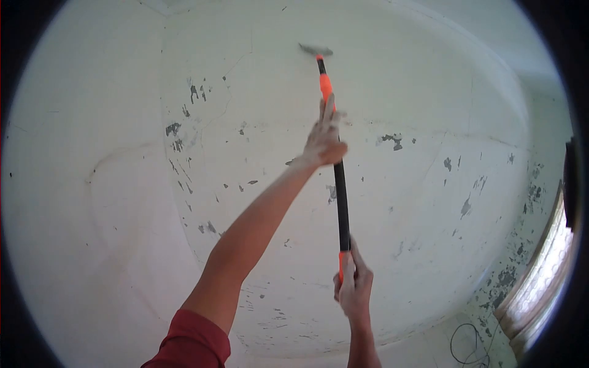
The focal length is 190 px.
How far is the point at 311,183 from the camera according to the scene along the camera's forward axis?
669mm

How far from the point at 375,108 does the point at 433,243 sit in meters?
0.794

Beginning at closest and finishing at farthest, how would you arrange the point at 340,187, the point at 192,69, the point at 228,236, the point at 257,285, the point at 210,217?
the point at 228,236, the point at 340,187, the point at 192,69, the point at 210,217, the point at 257,285

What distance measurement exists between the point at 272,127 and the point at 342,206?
36.1 centimetres

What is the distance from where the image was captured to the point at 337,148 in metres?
0.366

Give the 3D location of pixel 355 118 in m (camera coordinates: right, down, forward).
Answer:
(0.214, -0.220, 0.578)

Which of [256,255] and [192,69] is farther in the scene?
[192,69]

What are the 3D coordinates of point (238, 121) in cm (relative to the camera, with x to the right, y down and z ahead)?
(-17.3, -20.9, 58.4)

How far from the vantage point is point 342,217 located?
14.43 inches

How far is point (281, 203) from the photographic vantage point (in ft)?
1.075

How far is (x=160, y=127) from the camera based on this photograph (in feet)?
1.873

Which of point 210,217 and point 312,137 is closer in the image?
point 312,137

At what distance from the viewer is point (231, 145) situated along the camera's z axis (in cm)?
60.9

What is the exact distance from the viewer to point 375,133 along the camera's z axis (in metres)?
0.595

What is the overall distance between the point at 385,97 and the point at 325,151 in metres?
0.408

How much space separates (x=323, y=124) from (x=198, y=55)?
529 mm

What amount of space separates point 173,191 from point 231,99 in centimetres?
42.7

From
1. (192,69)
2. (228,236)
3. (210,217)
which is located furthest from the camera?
(210,217)

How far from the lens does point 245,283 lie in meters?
0.863

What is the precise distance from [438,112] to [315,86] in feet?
1.782

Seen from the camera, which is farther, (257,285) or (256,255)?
(257,285)

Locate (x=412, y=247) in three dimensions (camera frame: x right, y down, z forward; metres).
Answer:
(0.617, 0.317, 0.776)

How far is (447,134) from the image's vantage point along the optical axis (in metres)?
0.587
